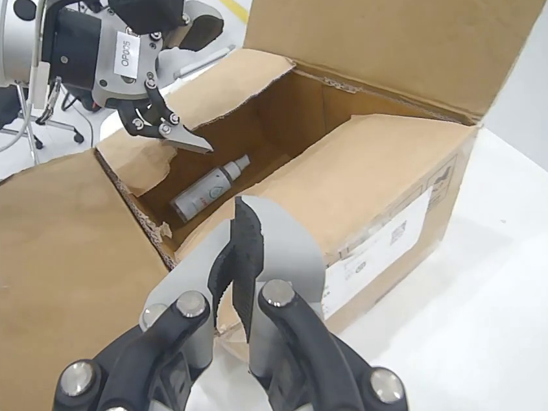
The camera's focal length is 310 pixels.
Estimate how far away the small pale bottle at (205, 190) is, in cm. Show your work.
Actual size: about 12.1 cm
Edges: (177, 213), (248, 157)
Apparent size = sqrt((248 - 177)^2 + (213 - 157)^2) = 90 px
Depth = focal length * actual size / apparent size = 310 * 12.1 / 90 = 41.7 cm
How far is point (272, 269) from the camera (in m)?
0.09
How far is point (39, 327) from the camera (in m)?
0.19
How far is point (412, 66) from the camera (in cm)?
24.0
